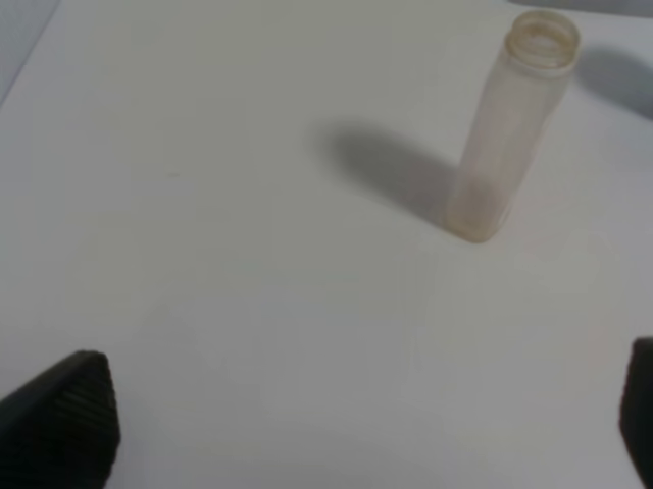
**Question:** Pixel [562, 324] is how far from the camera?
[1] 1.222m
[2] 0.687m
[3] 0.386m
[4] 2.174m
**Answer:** [3]

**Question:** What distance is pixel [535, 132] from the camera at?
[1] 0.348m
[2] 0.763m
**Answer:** [1]

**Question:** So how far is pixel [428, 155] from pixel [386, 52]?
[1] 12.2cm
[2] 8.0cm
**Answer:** [1]

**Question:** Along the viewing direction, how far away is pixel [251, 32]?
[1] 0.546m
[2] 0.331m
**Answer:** [1]

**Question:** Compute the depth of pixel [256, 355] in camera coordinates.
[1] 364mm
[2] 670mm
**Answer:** [1]

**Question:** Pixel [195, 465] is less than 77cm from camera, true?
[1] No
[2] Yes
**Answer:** [2]

